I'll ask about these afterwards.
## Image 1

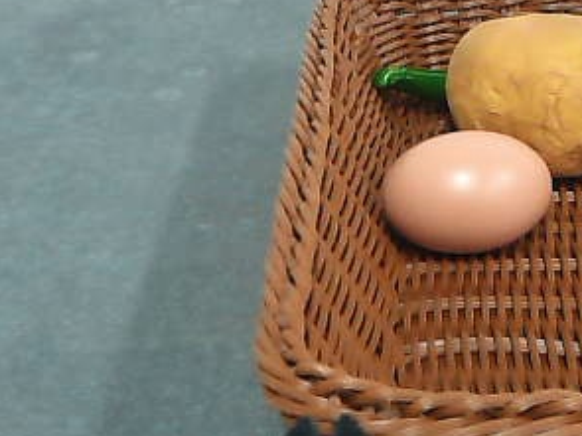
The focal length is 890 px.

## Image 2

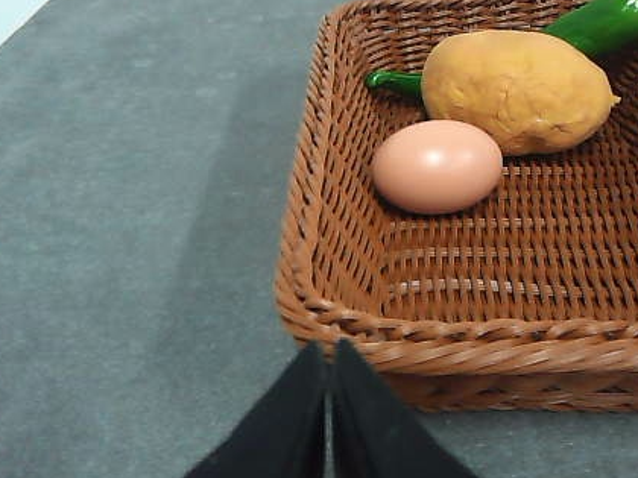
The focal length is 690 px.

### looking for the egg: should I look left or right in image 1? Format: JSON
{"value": "right"}

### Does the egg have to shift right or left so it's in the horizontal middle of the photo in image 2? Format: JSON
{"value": "left"}

